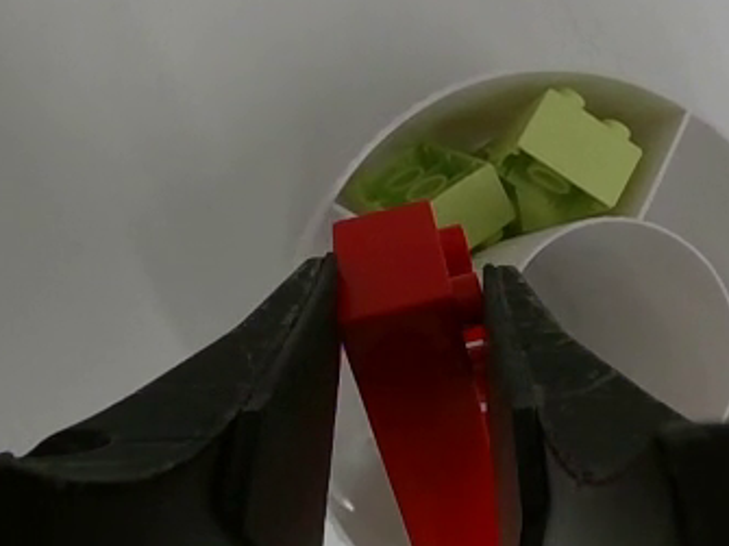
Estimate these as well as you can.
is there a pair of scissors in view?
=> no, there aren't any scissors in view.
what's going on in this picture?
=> a dark gripper is holding a red toy brick above a round white divided container with some green bricks in one section.
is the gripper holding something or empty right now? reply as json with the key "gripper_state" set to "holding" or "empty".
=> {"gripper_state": "holding"}
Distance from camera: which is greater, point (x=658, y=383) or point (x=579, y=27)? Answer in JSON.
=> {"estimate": "point (x=579, y=27)"}
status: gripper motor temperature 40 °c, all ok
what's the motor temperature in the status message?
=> the motor temperature is 40 °c.
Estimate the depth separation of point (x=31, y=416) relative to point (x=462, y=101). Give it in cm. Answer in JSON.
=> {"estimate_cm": 5.7}
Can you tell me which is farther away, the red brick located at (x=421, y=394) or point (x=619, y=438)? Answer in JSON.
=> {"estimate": "red brick located at (x=421, y=394)"}
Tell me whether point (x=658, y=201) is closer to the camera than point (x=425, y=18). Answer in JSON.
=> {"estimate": true}
